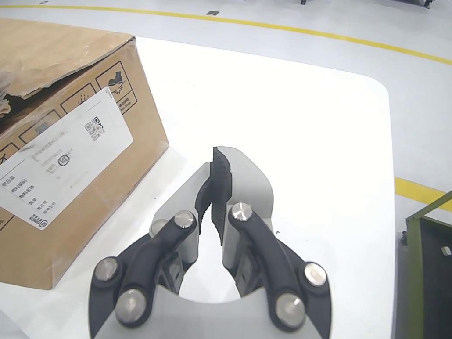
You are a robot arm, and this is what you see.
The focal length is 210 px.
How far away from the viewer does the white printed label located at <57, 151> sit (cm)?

Roughly 17.8 cm

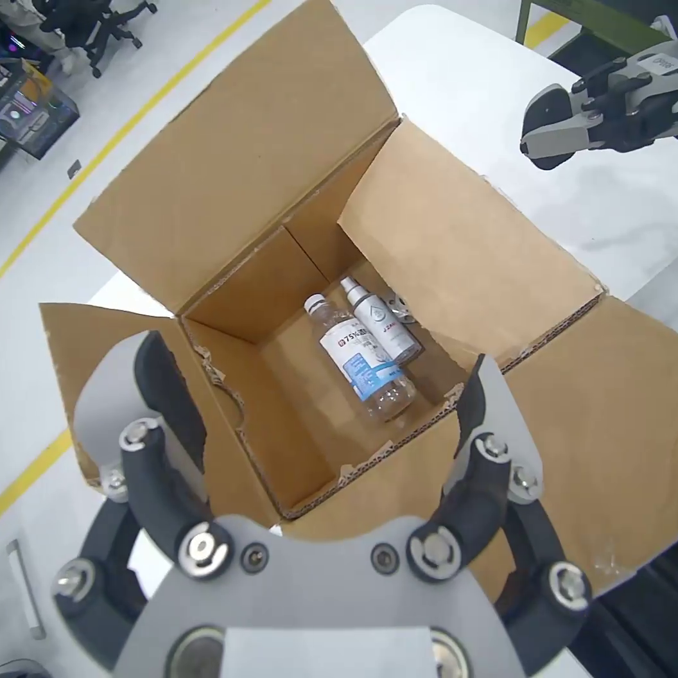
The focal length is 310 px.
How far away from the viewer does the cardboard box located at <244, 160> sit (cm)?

Roughly 28.7 cm

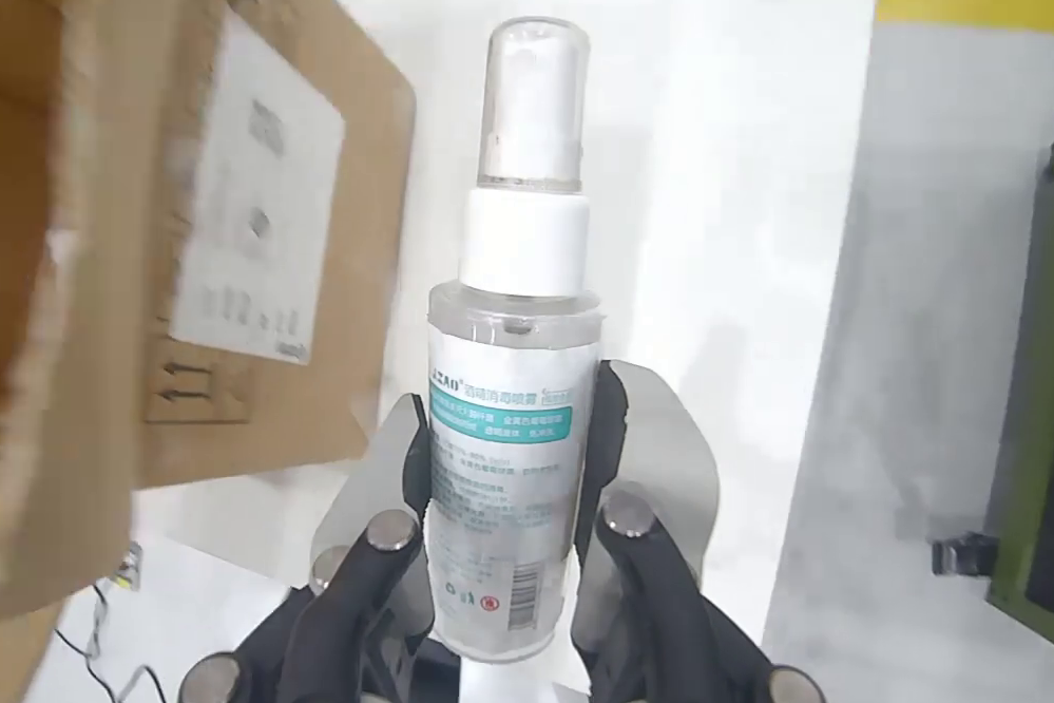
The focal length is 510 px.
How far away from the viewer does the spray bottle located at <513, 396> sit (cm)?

Roughly 10.3 cm

